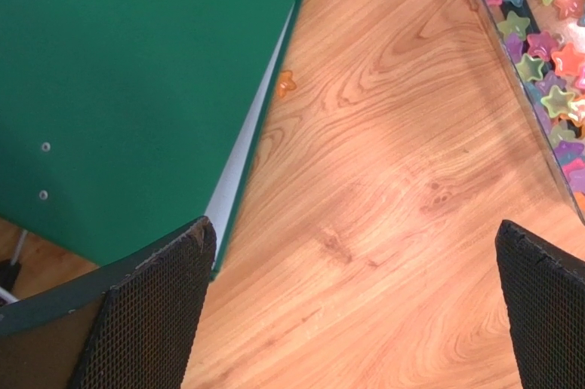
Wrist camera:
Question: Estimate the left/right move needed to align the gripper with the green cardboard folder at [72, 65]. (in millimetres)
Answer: 208 mm to the left

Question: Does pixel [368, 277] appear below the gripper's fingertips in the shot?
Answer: yes

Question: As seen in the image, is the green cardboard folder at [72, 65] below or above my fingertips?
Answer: above

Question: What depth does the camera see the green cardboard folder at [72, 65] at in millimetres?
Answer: 355 mm

